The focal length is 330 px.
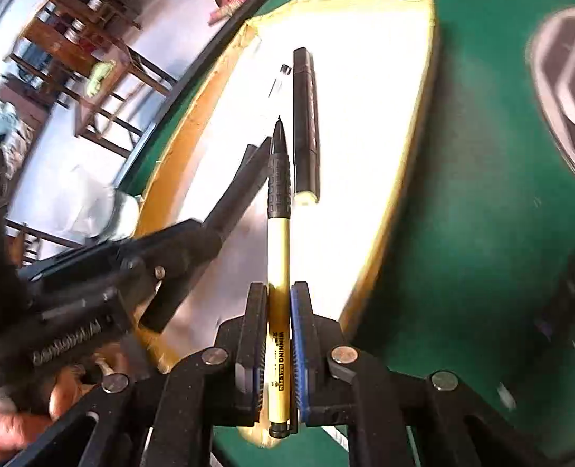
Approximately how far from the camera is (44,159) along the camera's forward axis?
2.827 m

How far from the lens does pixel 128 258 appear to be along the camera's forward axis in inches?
5.92

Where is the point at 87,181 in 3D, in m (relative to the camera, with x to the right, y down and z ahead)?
(-0.190, -0.046, 0.264)

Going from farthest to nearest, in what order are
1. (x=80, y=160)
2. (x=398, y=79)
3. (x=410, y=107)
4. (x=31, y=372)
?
(x=80, y=160) → (x=398, y=79) → (x=410, y=107) → (x=31, y=372)

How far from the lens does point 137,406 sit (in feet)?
0.213

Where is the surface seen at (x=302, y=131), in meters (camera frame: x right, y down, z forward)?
(0.011, -0.071, 0.219)

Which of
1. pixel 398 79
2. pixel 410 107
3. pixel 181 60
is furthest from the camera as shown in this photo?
pixel 181 60

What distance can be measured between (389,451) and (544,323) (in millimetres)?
144

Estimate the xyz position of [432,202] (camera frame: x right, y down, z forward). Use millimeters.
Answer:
(87, -17, 180)

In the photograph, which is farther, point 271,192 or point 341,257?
point 341,257

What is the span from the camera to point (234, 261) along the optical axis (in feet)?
0.759

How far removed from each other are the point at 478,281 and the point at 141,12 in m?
3.828

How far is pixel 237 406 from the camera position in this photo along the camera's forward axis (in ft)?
0.226

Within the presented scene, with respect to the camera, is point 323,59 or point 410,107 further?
point 323,59

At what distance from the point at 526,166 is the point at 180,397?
20.4 centimetres

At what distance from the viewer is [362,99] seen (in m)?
0.211

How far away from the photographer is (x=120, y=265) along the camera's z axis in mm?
159

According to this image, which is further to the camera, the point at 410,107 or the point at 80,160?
the point at 80,160

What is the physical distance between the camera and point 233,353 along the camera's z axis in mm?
86

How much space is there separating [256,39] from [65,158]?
9.722 ft

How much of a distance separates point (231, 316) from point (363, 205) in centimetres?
11.8

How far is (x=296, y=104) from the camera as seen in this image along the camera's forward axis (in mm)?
229

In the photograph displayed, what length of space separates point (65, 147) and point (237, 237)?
318.1 centimetres
